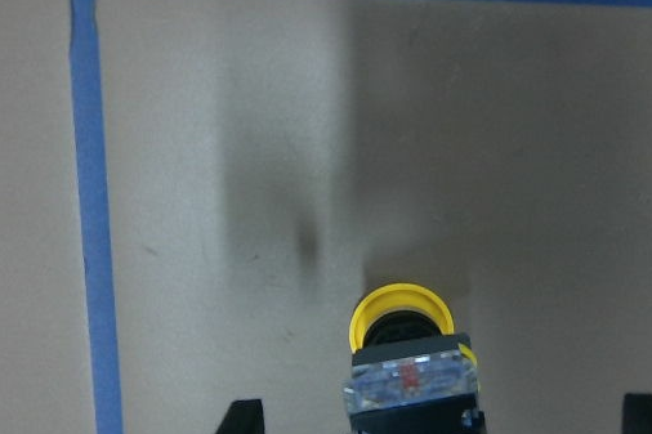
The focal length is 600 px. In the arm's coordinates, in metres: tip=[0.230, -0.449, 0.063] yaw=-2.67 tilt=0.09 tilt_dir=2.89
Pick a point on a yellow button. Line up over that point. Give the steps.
Yellow button: pixel (409, 398)
Where the gripper would land: (439, 409)
Gap right in the image ≈ -0.008 m
Gap up in the image ≈ 0.005 m
Image right, in the arm's axes = (cos(yaw), sin(yaw)) = (cos(-2.67), sin(-2.67)) = (-0.891, -0.454)
Image up, in the arm's axes = (-sin(yaw), cos(yaw)) = (0.454, -0.891)
Move = gap right × image right + gap up × image up = -0.008 × (-0.891, -0.454) + 0.005 × (0.454, -0.891) = (0.009, -0.001) m
New position = tip + move = (0.230, -0.449) + (0.009, -0.001) = (0.239, -0.450) m
Length of the move = √(0.009² + (-0.001)²) = 0.009 m
Lined up to begin with (within 0.02 m)? 0.009 < 0.02, so yes
